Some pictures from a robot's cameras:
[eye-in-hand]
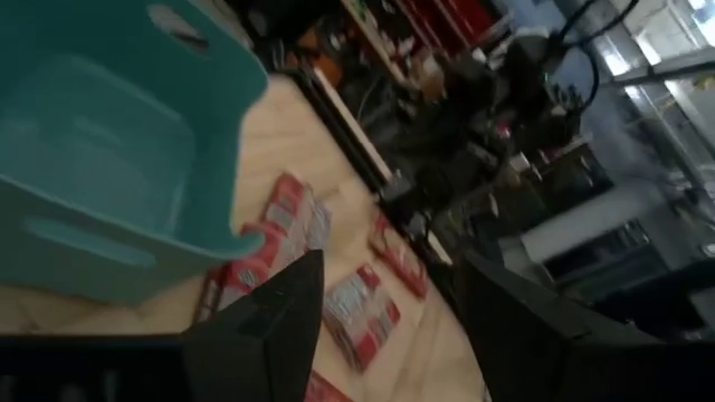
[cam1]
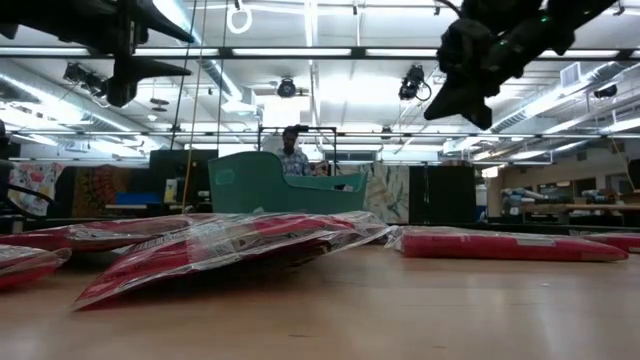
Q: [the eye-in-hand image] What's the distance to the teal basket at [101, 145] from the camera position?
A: approximately 0.32 m
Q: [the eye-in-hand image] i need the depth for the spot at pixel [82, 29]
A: approximately 0.33 m
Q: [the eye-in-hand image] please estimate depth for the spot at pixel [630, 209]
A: approximately 4.53 m
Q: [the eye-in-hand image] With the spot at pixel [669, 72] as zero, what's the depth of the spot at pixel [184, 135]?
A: approximately -2.74 m
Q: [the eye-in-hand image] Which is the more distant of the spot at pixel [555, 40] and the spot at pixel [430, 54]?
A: the spot at pixel [430, 54]
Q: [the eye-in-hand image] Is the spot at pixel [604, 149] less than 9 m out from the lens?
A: yes
